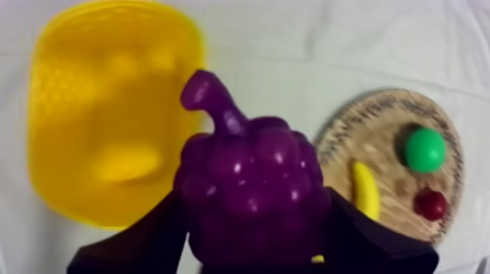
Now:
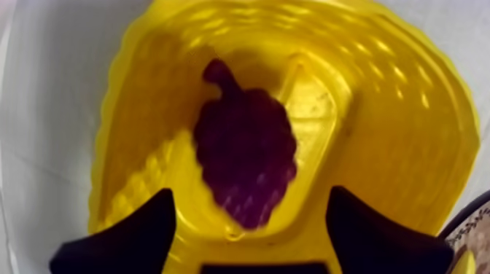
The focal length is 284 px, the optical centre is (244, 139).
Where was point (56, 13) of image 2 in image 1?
[17, 61]
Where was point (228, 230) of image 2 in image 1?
[127, 172]
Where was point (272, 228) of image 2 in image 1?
[154, 164]
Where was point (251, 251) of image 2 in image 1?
[145, 186]
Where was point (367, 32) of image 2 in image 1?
[138, 13]
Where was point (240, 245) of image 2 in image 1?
[138, 183]
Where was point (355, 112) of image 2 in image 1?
[182, 69]
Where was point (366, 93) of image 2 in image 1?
[183, 54]
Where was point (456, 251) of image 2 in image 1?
[342, 165]
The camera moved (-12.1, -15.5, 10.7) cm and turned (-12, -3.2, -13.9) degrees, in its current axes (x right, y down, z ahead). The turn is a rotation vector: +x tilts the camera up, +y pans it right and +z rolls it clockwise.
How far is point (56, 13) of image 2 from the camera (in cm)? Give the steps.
Same point in image 1: (17, 61)
Lens distortion: too large to triangulate
Depth ≈ 20.0 cm
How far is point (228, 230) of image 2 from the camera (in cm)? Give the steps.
Same point in image 1: (127, 172)
Lens distortion: too large to triangulate
Depth ≈ 26.0 cm
